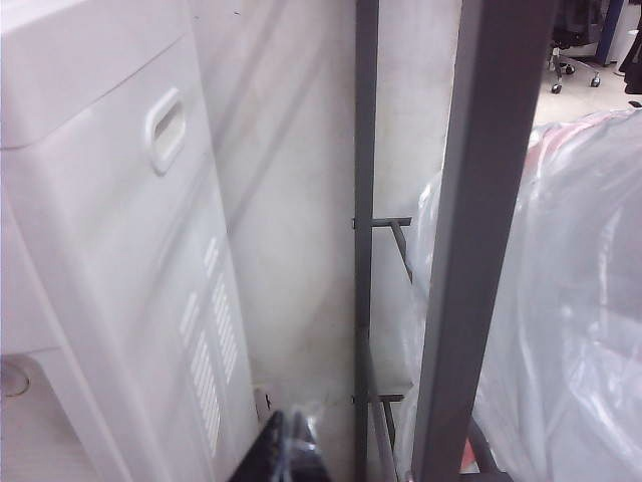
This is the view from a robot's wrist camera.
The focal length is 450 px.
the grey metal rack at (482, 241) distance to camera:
13.9 centimeters.
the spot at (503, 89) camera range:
11.5 centimeters.
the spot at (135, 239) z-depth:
23.9 centimeters.
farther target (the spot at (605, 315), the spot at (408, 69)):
The spot at (408, 69).
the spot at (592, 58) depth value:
258.6 centimeters.
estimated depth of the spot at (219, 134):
41.2 centimeters.
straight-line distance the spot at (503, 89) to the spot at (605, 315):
7.9 centimeters.
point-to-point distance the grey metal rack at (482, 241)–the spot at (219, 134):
32.4 centimeters.
